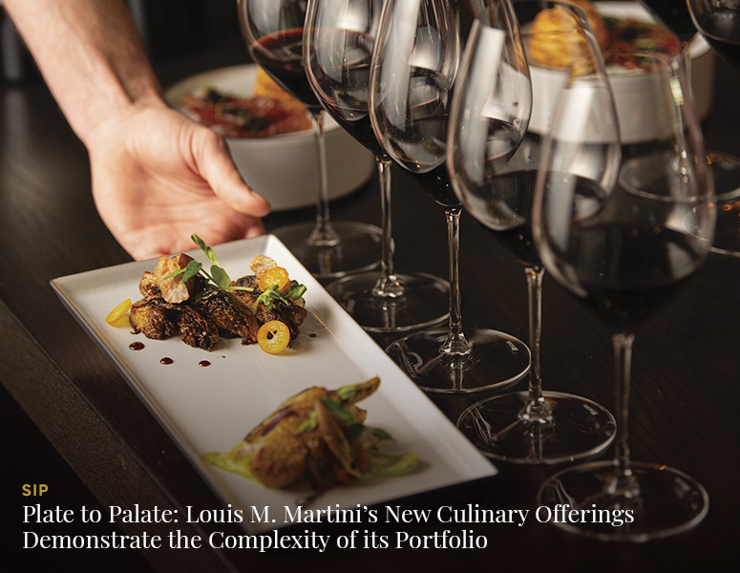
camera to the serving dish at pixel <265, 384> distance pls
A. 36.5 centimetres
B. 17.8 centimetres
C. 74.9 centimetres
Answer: C. 74.9 centimetres
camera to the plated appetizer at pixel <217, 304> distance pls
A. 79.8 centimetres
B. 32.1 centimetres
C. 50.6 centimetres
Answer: A. 79.8 centimetres
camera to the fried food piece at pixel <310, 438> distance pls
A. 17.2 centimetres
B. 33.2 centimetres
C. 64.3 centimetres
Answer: C. 64.3 centimetres
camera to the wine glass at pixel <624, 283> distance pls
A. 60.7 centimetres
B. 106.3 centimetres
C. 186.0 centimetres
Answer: A. 60.7 centimetres
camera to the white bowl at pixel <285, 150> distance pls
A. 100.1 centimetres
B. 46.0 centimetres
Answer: A. 100.1 centimetres
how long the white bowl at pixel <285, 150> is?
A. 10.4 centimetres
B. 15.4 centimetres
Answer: B. 15.4 centimetres
